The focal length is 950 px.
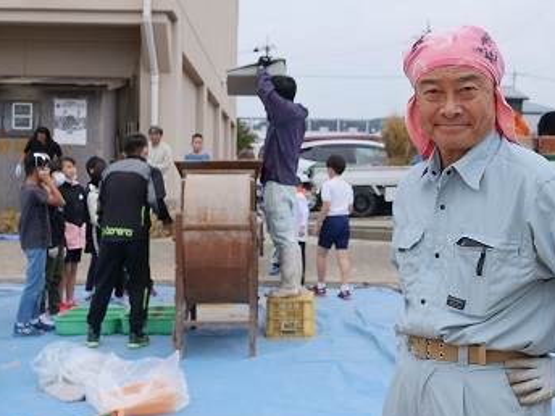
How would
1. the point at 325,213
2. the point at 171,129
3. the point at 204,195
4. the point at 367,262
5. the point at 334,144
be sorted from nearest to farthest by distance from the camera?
the point at 204,195 → the point at 325,213 → the point at 367,262 → the point at 171,129 → the point at 334,144

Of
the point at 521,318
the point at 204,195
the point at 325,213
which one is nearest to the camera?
the point at 521,318

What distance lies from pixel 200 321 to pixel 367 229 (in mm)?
9027

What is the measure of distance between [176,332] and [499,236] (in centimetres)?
597

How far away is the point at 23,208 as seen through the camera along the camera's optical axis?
8544 mm

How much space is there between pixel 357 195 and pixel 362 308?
11.5 meters

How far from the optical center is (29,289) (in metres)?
8.55

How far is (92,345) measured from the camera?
8116 millimetres

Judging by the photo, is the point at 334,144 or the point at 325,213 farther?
the point at 334,144

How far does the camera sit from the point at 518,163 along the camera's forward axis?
93.7 inches

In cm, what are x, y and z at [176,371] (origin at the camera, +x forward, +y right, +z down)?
(643, -68, 110)

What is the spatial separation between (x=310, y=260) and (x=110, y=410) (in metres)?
8.22

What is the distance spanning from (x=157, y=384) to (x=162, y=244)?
8.39 meters

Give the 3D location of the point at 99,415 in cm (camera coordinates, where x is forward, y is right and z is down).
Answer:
(601, -112, 130)

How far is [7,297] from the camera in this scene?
10.6m

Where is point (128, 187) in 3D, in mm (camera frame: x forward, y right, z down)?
(7958, -1233, -166)

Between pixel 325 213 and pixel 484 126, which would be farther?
pixel 325 213

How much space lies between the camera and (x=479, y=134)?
2425 millimetres

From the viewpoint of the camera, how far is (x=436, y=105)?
2446 mm

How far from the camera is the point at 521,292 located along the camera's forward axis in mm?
2314

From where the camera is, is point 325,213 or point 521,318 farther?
point 325,213

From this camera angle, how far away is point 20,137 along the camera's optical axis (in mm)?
16875

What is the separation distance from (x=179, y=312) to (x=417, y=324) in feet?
19.0
